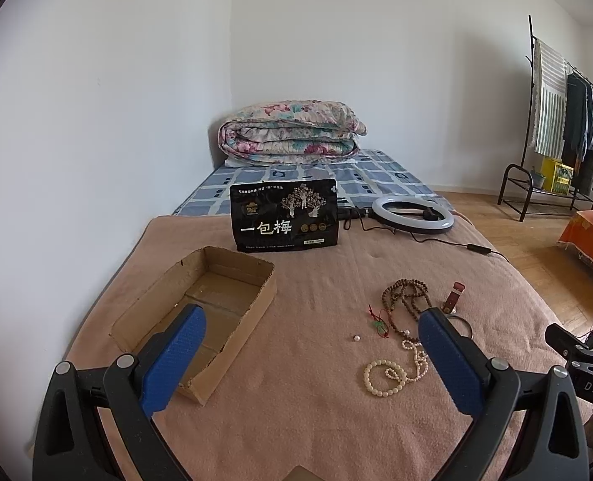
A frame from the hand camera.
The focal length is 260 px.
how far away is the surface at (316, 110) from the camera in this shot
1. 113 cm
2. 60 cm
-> 1
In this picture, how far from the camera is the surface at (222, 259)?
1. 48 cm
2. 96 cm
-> 1
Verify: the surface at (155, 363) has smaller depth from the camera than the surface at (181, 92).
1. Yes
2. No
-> 1
